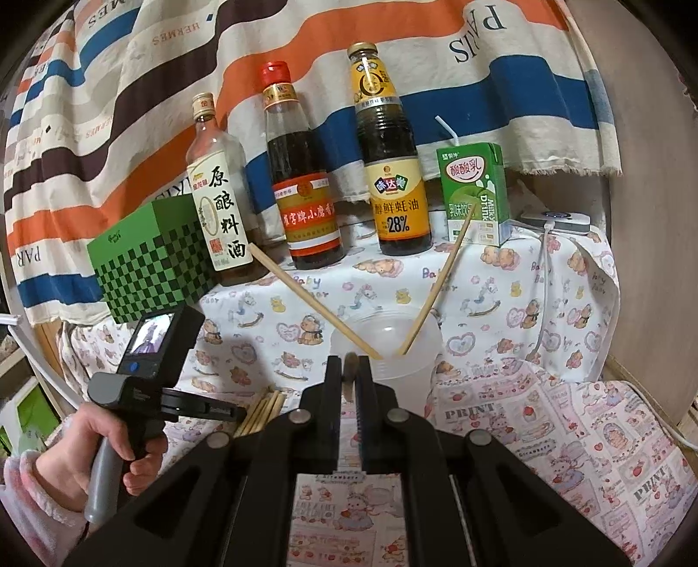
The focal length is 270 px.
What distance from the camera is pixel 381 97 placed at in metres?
0.208

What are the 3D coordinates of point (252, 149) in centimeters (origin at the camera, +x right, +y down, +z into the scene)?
(-11.4, -17.4, 27.3)

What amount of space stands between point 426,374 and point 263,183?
27.3cm

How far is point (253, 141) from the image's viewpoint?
0.879 ft

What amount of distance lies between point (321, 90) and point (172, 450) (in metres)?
0.467

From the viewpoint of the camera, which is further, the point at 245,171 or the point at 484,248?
the point at 245,171

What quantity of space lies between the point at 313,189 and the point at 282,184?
3.4 centimetres

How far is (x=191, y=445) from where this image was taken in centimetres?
24.6

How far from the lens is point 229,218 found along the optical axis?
276mm

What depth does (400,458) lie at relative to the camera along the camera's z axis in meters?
0.064

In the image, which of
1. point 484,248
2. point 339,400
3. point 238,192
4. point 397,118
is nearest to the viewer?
point 339,400

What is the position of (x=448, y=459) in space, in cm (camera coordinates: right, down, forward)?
(2.9, 4.8, 6.3)

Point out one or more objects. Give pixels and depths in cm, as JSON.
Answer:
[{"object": "plastic cup", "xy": [393, 361], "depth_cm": 18.7}, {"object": "held chopstick", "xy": [349, 371], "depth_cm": 11.9}, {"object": "bottles", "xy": [301, 191], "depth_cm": 26.0}]

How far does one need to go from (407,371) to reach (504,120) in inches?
10.95

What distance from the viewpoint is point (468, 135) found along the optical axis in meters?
0.256

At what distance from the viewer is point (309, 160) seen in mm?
257

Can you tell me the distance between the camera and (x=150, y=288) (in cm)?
26.1

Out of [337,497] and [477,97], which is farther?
[477,97]
